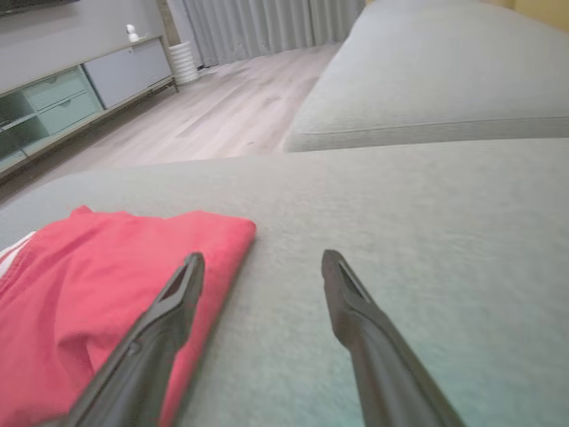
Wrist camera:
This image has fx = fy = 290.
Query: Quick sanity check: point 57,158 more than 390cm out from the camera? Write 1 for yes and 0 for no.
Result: 0
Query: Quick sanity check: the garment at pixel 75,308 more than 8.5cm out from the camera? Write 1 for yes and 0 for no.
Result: 1
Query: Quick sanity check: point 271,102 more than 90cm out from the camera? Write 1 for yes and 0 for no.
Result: 1
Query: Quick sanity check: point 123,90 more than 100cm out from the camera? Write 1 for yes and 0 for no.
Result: 1
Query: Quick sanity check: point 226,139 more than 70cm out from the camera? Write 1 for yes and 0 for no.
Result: 1
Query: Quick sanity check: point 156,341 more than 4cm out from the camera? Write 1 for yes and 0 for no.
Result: 1
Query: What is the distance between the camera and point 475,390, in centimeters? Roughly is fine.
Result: 12cm
